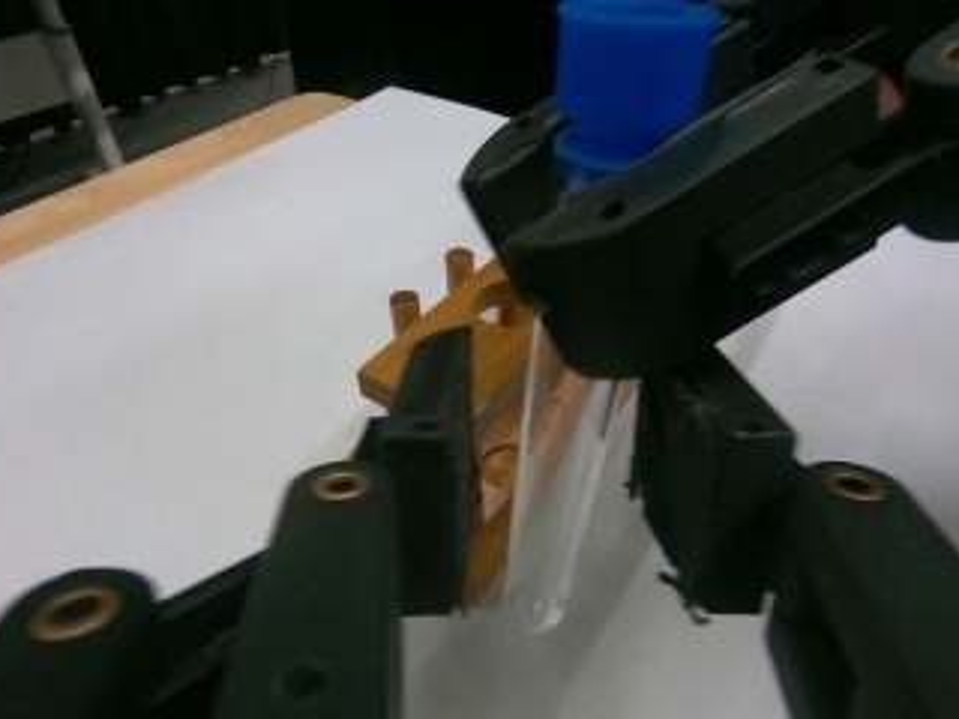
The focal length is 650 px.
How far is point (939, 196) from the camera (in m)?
0.07
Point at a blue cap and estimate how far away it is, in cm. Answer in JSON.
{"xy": [636, 43], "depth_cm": 6.9}
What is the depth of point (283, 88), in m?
2.26
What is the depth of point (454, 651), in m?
0.20
